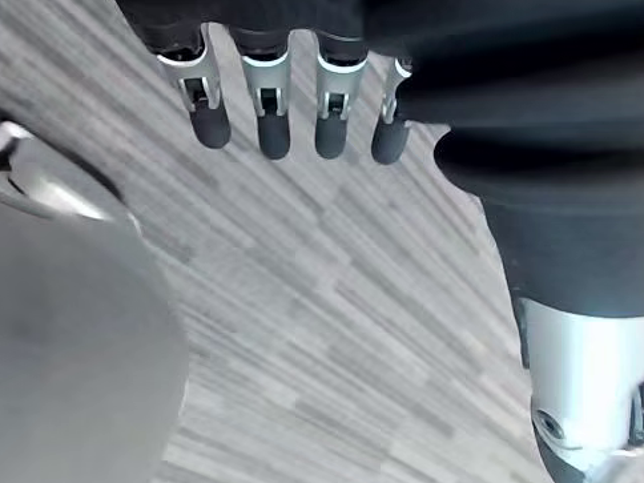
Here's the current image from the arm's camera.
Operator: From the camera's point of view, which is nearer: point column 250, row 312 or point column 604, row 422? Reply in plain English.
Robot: Looks like point column 604, row 422.
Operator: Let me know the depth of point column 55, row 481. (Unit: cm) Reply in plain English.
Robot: Roughly 13.8 cm.
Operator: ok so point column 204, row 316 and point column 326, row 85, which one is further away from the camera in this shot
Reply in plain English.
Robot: Point column 204, row 316 is the more distant one.
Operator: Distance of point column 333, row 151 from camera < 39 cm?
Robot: yep
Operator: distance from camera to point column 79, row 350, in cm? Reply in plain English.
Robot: Somewhere near 16.6 cm.
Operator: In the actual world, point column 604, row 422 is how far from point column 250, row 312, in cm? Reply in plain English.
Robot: Roughly 55.9 cm.
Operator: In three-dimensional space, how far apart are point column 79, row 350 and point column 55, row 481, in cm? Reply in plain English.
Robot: That's roughly 4.9 cm.
